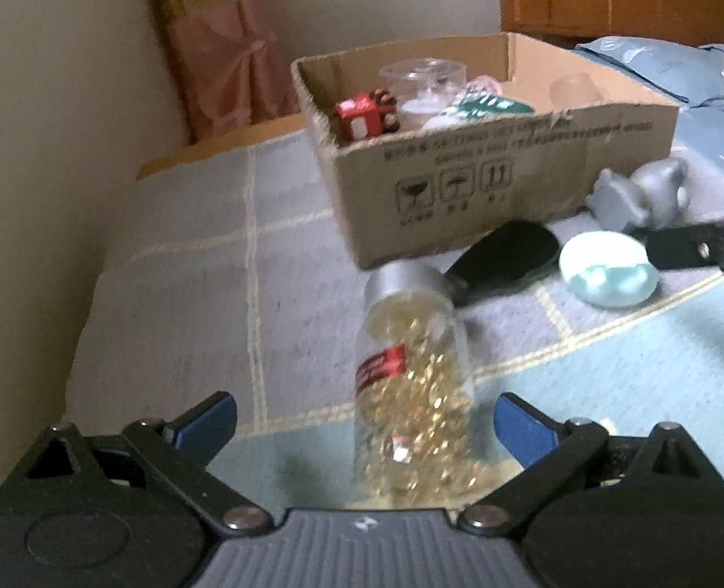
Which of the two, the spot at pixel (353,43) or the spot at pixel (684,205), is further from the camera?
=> spot at pixel (353,43)
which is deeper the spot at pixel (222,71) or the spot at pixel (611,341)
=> spot at pixel (222,71)
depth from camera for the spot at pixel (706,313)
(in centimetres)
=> 17.7
